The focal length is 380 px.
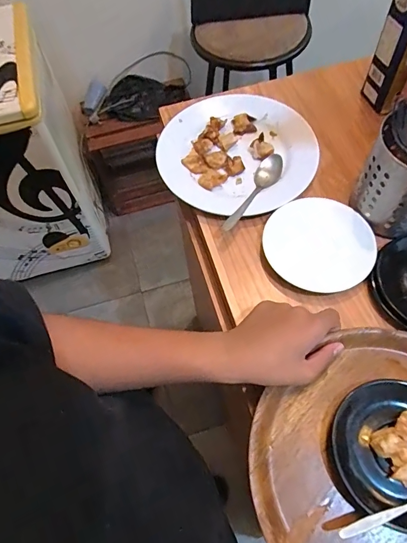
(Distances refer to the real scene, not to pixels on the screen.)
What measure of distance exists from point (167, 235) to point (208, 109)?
1108 millimetres

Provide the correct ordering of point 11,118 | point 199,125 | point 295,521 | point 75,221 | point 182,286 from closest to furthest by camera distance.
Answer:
point 295,521 < point 199,125 < point 11,118 < point 75,221 < point 182,286

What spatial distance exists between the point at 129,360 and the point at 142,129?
4.223 feet

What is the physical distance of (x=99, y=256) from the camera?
5.463 ft

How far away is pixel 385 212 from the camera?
49.5 centimetres

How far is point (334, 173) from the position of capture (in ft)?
1.959

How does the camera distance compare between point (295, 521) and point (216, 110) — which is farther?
point (216, 110)

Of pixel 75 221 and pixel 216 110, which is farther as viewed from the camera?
pixel 75 221

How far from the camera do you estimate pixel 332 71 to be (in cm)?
67.8

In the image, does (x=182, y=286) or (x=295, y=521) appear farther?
(x=182, y=286)

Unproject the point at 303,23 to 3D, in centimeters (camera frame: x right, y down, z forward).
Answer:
(30.1, -74.7, 115.8)

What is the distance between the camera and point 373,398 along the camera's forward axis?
41.8 centimetres

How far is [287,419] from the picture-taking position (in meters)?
0.432

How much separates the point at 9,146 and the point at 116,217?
0.725 m

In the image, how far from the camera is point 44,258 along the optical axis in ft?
5.138

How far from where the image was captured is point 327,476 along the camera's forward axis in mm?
407

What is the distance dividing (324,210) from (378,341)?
0.643 feet

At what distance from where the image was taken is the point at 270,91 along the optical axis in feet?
2.278

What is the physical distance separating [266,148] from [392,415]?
16.12 inches

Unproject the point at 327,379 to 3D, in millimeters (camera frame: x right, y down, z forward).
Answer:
(146, 127, 452)

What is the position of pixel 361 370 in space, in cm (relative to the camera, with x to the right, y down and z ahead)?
(18.7, 11.7, 45.4)

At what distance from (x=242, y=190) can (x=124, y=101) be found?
111.9 centimetres

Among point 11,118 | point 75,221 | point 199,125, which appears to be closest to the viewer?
point 199,125
